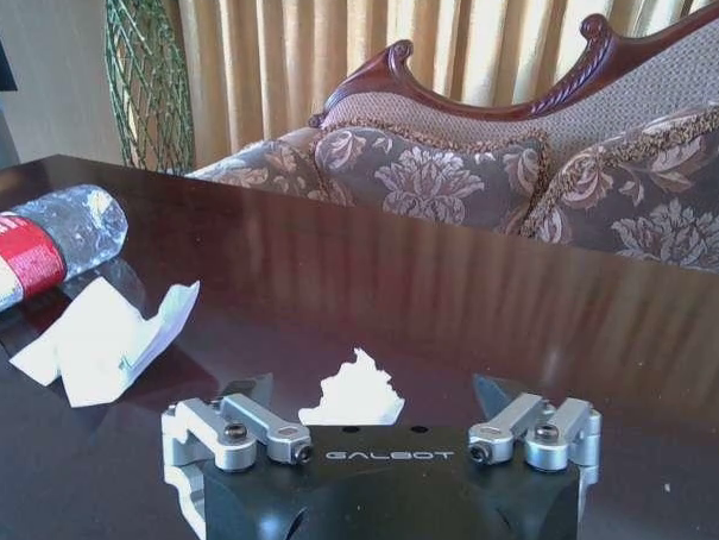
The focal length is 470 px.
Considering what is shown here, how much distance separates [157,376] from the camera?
0.260 metres

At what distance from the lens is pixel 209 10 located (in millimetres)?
2279

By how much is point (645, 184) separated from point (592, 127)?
29.1 cm

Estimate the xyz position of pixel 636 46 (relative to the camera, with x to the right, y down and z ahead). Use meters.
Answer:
(0.768, -0.619, 1.303)

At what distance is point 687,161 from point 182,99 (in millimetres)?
1750

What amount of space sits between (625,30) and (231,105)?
1.788 meters

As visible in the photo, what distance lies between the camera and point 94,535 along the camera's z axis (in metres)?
0.180

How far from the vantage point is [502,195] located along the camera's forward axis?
1315 mm

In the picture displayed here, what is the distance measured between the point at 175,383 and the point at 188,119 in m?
1.952

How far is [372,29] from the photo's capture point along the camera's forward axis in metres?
2.051

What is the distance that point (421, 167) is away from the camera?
1378 mm

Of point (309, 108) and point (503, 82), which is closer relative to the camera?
point (503, 82)

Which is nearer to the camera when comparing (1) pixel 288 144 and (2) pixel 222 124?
(1) pixel 288 144

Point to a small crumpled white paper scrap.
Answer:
(354,393)

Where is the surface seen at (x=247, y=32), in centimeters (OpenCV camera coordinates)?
(-54.5, -115.9, 226.8)

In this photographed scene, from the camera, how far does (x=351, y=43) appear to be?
6.941 feet

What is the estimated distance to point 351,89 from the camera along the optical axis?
1.637 m

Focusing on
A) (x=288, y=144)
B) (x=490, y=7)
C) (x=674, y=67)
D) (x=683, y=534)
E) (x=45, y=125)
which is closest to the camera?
(x=683, y=534)
